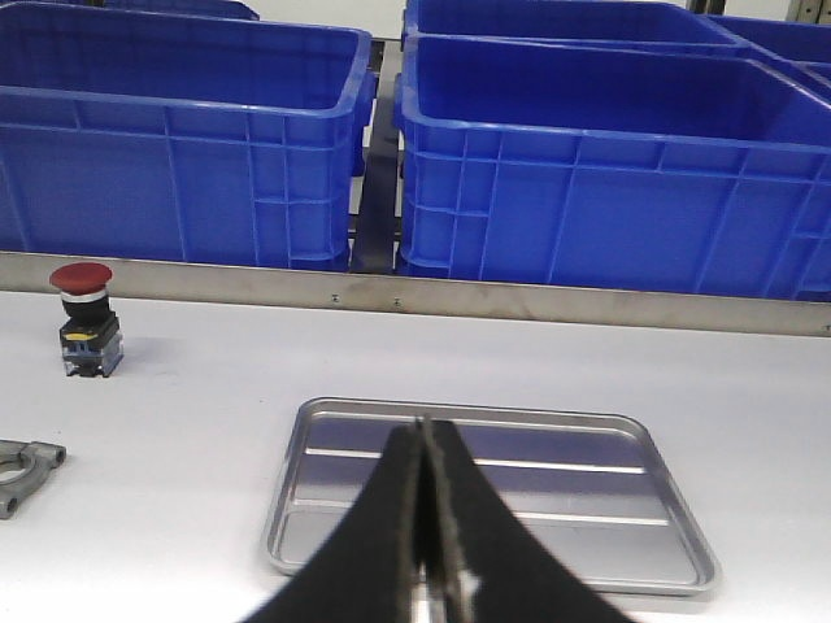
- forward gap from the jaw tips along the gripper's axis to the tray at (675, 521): 0.205 metres
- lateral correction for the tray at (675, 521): Right
